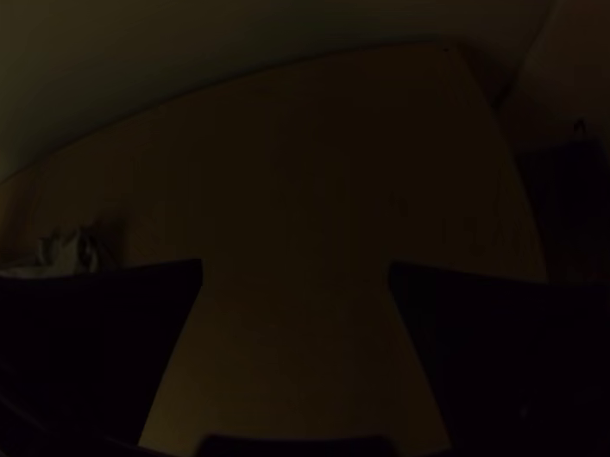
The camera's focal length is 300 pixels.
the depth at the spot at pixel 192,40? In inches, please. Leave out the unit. 13.5
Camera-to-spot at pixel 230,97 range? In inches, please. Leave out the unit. 15.4
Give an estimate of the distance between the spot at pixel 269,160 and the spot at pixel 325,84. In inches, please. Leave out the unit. 5.3
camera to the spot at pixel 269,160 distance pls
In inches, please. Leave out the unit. 14.1
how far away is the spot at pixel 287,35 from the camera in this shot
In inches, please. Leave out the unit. 14.7
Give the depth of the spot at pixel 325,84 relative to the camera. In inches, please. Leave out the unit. 14.6
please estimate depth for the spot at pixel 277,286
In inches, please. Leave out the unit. 12.8
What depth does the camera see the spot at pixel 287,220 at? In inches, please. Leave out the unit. 13.4
